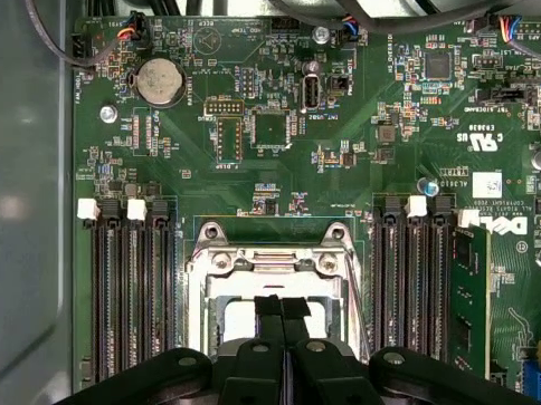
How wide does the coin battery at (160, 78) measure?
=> 21 mm
